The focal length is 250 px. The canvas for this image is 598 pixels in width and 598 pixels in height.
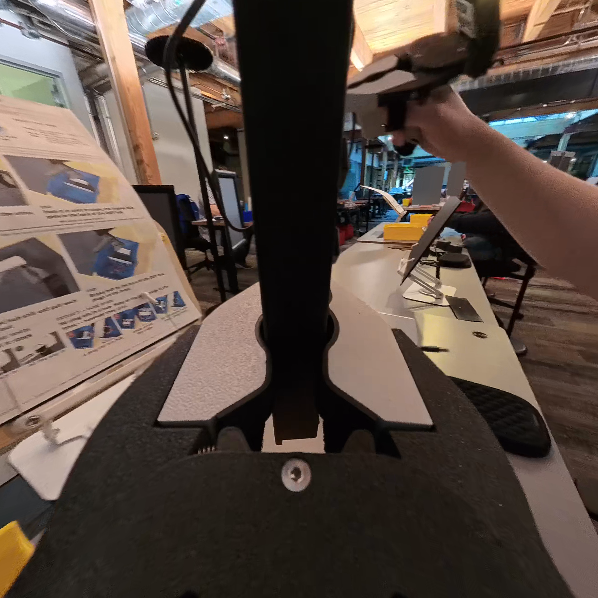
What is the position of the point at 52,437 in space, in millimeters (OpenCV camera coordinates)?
(-381, 215, 388)

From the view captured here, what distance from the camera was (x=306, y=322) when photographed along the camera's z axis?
8.0 centimetres

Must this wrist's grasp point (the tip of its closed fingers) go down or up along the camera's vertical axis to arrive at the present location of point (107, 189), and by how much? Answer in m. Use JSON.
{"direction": "up", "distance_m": 0.169}

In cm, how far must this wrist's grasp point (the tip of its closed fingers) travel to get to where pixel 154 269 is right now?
38.4

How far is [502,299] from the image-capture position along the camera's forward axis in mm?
2482

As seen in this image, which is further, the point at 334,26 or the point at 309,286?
the point at 309,286

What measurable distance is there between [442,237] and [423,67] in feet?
6.595

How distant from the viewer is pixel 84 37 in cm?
231.2

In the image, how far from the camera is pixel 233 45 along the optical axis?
3.780 metres

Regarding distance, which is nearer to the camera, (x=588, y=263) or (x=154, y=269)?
(x=588, y=263)

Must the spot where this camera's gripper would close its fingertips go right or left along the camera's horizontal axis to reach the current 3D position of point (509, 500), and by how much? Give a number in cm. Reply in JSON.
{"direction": "right", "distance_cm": 4.3}

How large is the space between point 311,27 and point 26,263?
0.424 meters

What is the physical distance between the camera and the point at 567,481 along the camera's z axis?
13.09 inches

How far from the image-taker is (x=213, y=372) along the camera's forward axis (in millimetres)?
75

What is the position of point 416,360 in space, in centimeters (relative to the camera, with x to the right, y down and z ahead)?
(3.8, 2.0, 8.1)

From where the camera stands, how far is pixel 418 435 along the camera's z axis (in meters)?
0.060

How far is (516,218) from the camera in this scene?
313 mm

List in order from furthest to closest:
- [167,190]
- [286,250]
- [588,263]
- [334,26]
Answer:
[167,190]
[588,263]
[286,250]
[334,26]

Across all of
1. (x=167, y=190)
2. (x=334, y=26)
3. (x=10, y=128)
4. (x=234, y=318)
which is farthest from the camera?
(x=167, y=190)

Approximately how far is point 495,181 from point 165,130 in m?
5.911

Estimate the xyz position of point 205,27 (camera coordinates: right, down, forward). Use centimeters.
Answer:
(-120.5, -350.6, 324.0)

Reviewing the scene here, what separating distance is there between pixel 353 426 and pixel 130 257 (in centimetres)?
45.2

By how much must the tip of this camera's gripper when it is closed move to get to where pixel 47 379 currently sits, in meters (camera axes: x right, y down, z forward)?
(-0.298, 0.105, 0.154)

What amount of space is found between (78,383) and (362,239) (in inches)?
79.45

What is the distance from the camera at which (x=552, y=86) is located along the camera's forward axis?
4.128 meters

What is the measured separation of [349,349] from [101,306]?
40.8 centimetres
